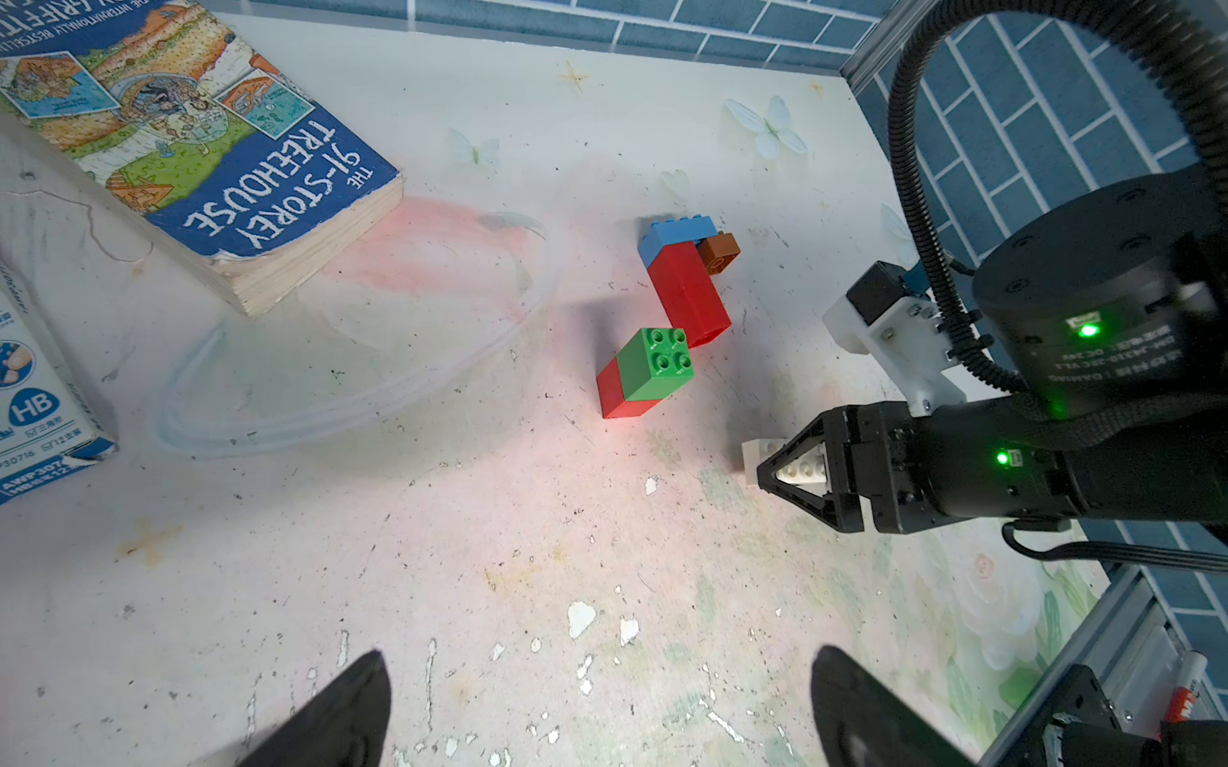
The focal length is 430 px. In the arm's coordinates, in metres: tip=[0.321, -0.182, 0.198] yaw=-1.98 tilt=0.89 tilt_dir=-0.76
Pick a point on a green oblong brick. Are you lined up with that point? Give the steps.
Green oblong brick: at (654, 358)
Where the gripper would land if it went straight down: (481, 606)
Error right in the image ≈ 0.080 m
Error up in the image ≈ 0.132 m
Image right, in the arm's axes = (cos(yaw), sin(yaw)) = (cos(-1.98), sin(-1.98)) = (-0.398, -0.917)
Image up, in the arm's axes = (-sin(yaw), cos(yaw)) = (0.917, -0.398)
Move = error right × image right + error up × image up = 0.080 × (-0.398, -0.917) + 0.132 × (0.917, -0.398) = (0.089, -0.126) m
Target = tip + move = (0.321, -0.182) + (0.089, -0.126) = (0.410, -0.308) m
Length of the move = √(0.089² + (-0.126)²) = 0.154 m
Lined up (within 0.02 m)? 0.154 ≥ 0.02, so no
